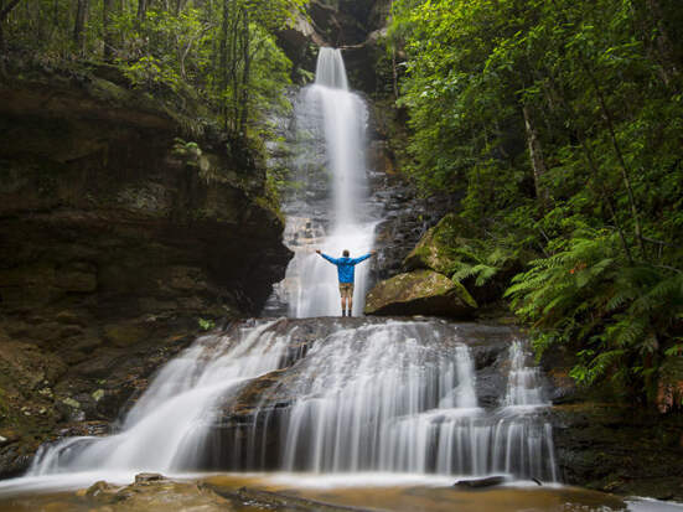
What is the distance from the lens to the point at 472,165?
11.7 meters

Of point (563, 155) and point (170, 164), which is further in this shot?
point (170, 164)

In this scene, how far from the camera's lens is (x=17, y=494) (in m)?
4.74

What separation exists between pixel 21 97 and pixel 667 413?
33.0ft

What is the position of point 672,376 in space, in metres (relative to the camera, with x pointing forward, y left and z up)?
(3.70, -2.93, -1.07)

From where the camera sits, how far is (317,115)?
2300cm

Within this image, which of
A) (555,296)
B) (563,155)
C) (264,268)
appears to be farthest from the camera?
(264,268)

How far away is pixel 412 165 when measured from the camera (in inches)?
578

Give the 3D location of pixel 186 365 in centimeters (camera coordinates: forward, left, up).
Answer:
(816, 292, -206)

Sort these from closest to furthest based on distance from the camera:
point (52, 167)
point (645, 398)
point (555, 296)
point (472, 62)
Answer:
point (645, 398) → point (555, 296) → point (52, 167) → point (472, 62)

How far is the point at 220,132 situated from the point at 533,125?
7.09m

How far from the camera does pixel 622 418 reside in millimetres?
4348

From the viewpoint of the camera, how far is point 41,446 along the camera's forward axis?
5883mm

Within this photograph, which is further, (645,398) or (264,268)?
(264,268)

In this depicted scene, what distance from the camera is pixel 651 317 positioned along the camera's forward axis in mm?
4286

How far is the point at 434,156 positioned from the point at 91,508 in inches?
441

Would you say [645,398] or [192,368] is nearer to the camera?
[645,398]

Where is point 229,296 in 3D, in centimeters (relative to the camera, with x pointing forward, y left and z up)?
(1127, 291, -107)

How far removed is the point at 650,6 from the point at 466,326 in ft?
17.5

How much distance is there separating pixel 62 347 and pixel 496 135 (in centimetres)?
1141

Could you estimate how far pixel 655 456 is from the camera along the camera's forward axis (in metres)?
3.90

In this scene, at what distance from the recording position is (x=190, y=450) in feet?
18.6

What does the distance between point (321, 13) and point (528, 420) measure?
99.9 feet
